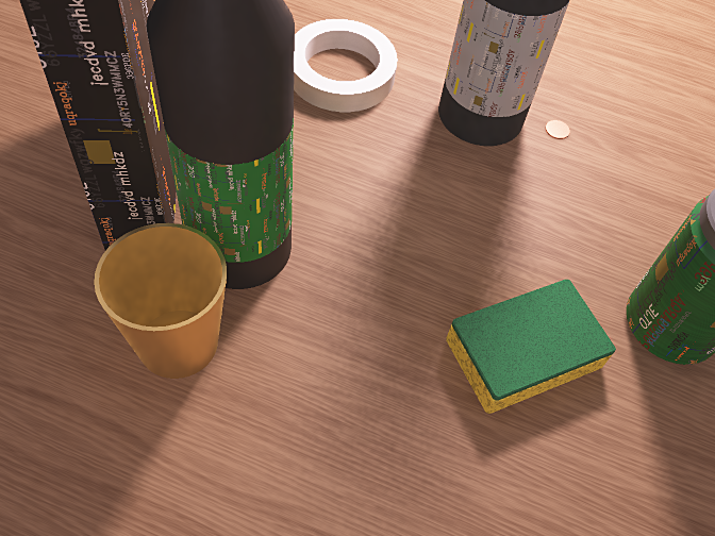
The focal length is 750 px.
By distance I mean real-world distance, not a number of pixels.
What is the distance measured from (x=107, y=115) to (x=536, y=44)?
357 millimetres

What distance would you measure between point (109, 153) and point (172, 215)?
0.12 meters

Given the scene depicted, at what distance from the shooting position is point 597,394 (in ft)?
1.97

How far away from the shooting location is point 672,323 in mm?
581

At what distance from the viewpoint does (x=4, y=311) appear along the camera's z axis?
59.9 cm

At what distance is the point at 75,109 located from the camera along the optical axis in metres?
0.50

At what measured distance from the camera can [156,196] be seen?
0.58 m

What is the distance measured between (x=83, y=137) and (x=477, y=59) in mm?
339

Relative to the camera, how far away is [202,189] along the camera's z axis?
1.720 feet

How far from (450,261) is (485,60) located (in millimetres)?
179

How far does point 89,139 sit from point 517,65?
361 mm

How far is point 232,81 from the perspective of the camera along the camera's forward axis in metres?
0.44

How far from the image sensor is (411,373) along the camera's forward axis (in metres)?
0.60

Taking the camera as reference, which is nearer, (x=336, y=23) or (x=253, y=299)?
(x=253, y=299)

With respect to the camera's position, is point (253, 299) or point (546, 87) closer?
point (253, 299)

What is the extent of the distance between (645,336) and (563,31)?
1.317 feet

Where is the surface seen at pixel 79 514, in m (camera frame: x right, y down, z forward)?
(-0.189, 0.167, 0.519)

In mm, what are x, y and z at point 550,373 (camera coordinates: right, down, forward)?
(147, 81, 571)

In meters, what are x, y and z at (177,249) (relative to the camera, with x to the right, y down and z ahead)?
(-0.131, -0.014, 0.553)

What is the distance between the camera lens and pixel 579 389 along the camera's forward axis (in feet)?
1.97
